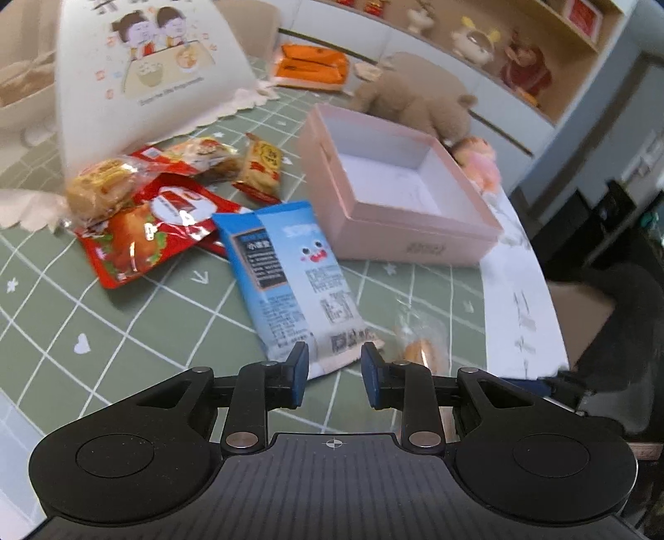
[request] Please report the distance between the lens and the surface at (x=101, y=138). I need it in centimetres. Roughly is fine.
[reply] 23 cm.
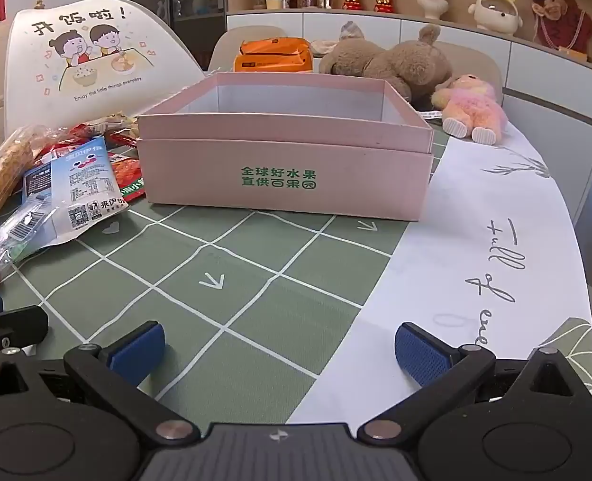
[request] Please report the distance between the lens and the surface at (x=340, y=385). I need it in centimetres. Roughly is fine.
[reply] 14 cm.
